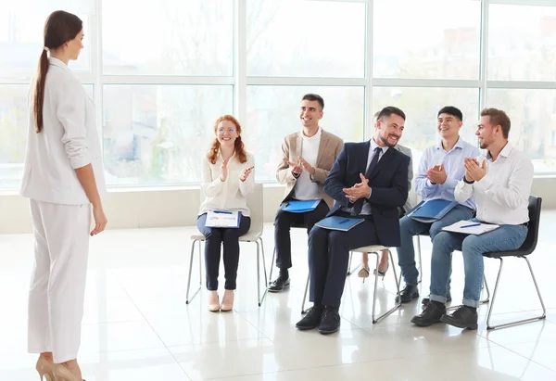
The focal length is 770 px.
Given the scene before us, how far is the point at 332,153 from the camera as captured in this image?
5.31 meters

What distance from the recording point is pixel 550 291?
529 cm

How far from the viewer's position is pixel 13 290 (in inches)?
207

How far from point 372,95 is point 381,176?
4.91m

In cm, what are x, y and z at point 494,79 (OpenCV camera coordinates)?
(281, -144, 995)

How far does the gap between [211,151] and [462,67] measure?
5613 mm

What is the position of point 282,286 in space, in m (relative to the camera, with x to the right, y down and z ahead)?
(0.03, 0.66, 5.28)

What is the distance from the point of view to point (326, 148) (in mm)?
5316

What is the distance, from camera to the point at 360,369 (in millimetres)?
3650

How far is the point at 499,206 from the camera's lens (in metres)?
4.43

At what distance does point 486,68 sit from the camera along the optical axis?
983 cm

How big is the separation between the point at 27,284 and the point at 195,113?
3.65 metres

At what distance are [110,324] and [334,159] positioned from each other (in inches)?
75.6

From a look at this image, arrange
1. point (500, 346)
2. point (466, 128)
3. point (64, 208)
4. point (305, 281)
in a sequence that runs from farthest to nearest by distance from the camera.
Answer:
point (466, 128)
point (305, 281)
point (500, 346)
point (64, 208)

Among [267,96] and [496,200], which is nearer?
[496,200]

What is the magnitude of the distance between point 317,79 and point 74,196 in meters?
6.26

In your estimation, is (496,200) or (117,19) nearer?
(496,200)

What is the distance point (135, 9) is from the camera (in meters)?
8.37

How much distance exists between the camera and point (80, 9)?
25.9 feet

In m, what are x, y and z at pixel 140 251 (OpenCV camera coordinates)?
(-1.22, 0.54, 6.80)

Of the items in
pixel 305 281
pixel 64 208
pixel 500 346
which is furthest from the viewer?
pixel 305 281

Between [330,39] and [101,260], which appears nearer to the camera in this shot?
[101,260]

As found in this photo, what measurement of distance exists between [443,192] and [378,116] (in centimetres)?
69
